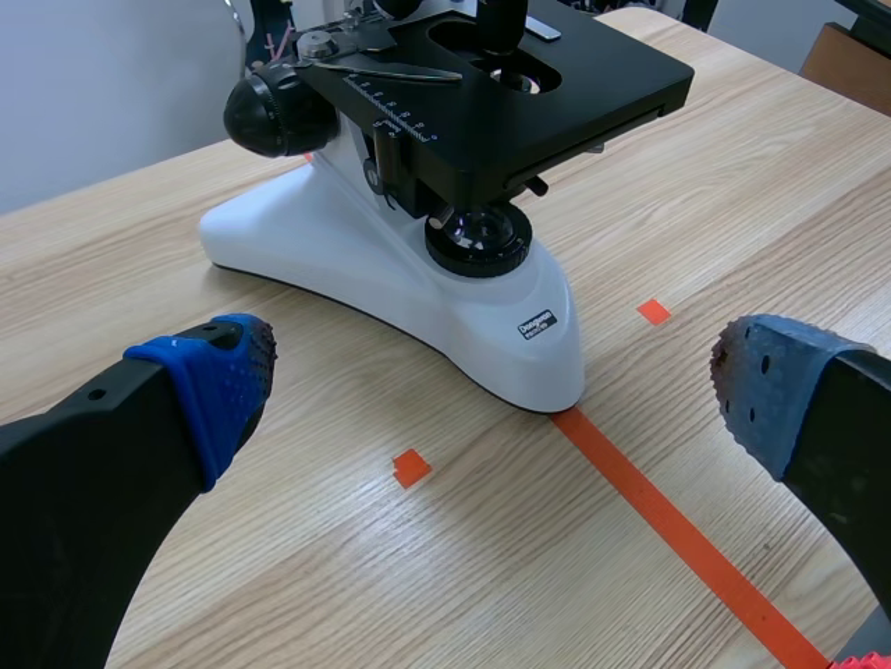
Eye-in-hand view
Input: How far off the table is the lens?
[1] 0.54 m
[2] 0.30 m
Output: [2]
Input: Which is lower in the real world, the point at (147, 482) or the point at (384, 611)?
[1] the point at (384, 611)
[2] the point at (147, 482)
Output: [1]
